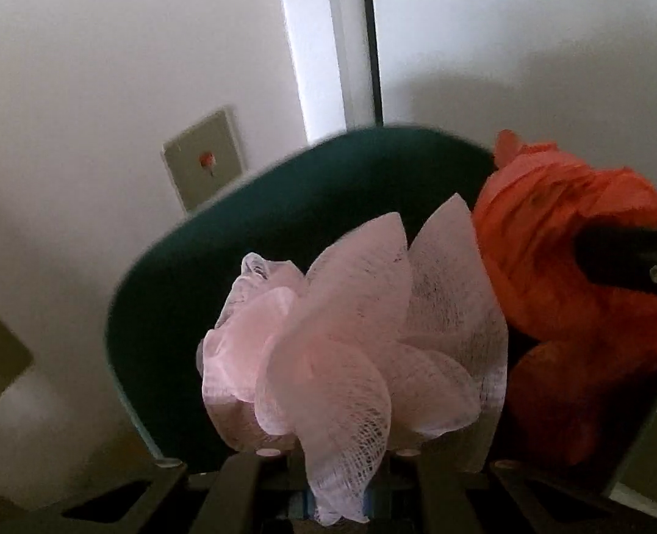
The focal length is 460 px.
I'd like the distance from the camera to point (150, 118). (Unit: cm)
33.7cm
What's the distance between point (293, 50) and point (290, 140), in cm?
10.4cm
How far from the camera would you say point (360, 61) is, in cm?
45.5cm
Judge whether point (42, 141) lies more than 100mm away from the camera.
yes
